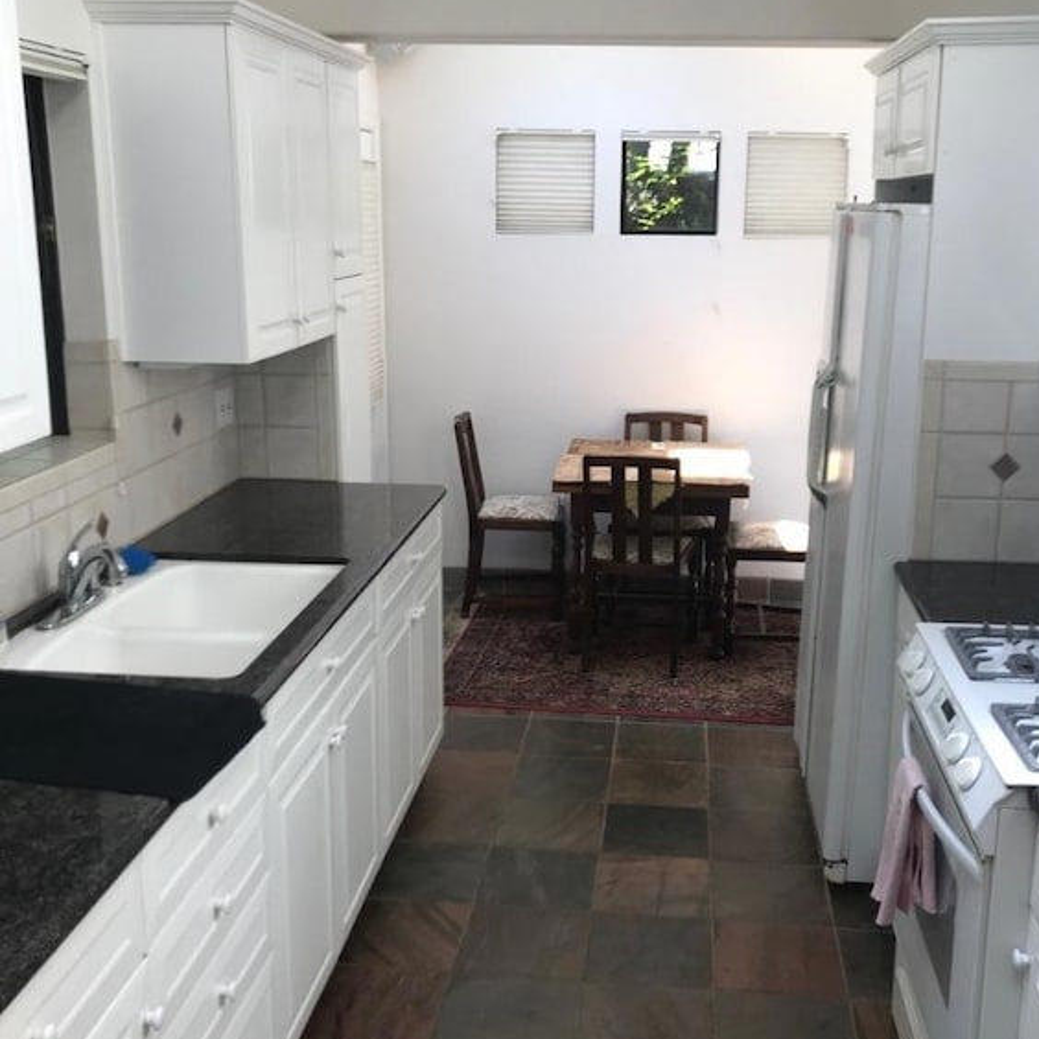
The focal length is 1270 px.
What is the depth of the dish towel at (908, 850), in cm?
243.4
